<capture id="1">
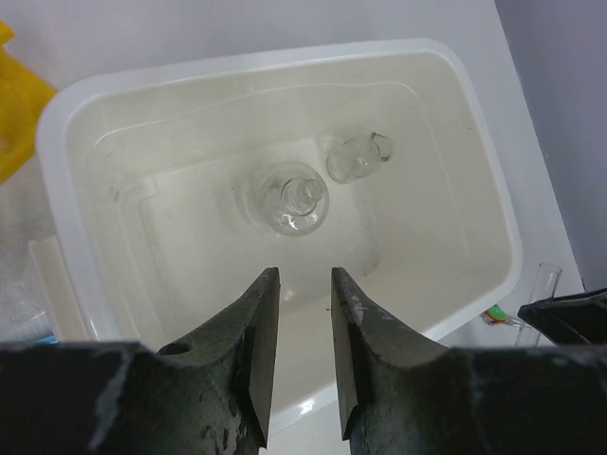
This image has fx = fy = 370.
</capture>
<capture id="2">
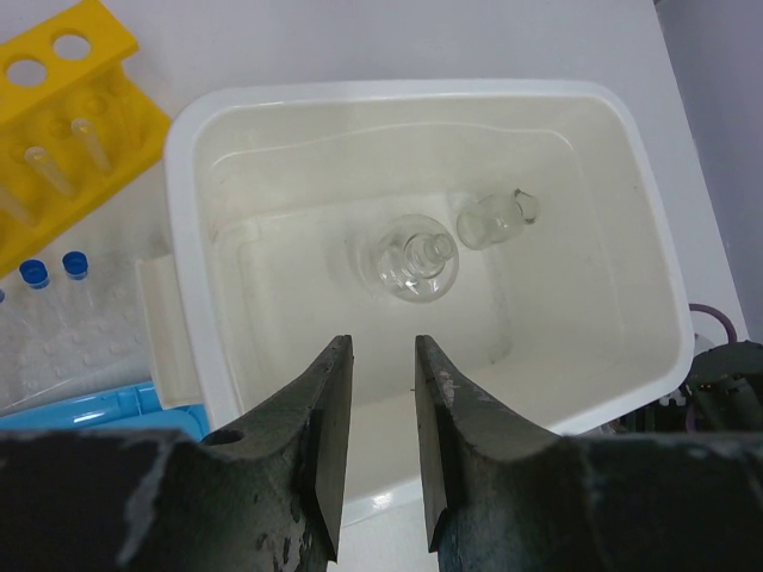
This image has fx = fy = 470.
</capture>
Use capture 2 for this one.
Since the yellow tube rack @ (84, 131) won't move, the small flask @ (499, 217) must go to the left in the image to meet it.
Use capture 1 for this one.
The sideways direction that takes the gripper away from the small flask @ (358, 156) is left.
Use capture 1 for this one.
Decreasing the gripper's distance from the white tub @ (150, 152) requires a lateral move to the left.
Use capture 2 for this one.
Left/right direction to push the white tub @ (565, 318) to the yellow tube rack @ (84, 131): left.
